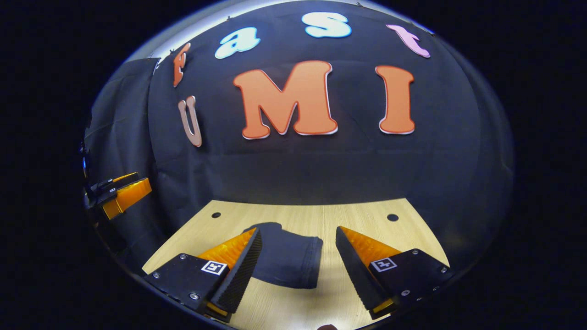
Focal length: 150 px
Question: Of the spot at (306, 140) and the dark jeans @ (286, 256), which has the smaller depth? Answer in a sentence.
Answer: Of the spot at (306, 140) and the dark jeans @ (286, 256), the camera is closer to the dark jeans @ (286, 256).

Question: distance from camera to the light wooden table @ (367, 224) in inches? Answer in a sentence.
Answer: The scene depth at the light wooden table @ (367, 224) is 17.7 in.

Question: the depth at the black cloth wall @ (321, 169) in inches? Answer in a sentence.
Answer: In camera coordinates, the black cloth wall @ (321, 169) has a depth of 20.6 in.

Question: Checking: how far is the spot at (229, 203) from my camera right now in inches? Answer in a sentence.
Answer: The camera sees the spot at (229, 203) at a depth of 27.8 in.

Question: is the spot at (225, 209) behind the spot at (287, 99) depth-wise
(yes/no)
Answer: Yes

